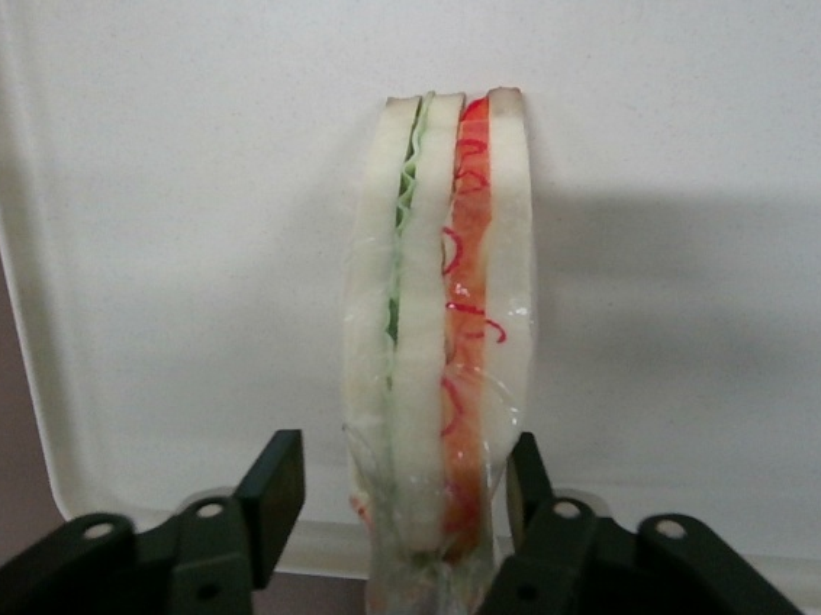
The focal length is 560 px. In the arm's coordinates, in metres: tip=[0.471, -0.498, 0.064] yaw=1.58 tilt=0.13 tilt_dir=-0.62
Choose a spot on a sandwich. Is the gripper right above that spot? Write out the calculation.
Sandwich: pixel (441, 340)
Where the gripper would land: (407, 454)
Offset right in the picture ~ 0.011 m
Offset up in the picture ~ 0.039 m
Picture right, in the arm's axes = (cos(yaw), sin(yaw)) = (cos(1.58), sin(1.58)) = (-0.009, 1.000)
Picture up, in the arm's axes = (-sin(yaw), cos(yaw)) = (-1.000, -0.009)
Move = offset right * picture right + offset up * picture up = 0.011 * (-0.009, 1.000) + 0.039 * (-1.000, -0.009) = (-0.039, 0.011) m
Target = tip + move = (0.471, -0.498) + (-0.039, 0.011) = (0.432, -0.487) m
Distance to move = sqrt((-0.039)**2 + 0.011**2) = 0.041 m
Lined up (within 0.02 m)? 0.041 >= 0.02, so no
